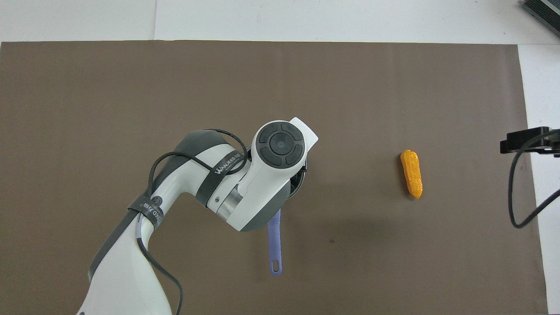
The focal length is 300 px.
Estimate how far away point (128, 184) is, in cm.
85.5
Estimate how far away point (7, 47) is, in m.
0.930
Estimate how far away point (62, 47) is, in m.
0.929
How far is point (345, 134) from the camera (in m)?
0.893
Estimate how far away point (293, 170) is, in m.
0.413
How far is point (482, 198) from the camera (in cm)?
86.6
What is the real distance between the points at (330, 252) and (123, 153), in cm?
66.0
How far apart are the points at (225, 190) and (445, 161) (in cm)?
72.8
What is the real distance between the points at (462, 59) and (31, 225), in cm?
136.0
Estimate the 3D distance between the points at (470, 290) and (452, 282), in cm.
5.0
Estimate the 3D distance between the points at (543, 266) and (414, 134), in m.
0.514
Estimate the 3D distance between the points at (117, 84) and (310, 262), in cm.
77.2
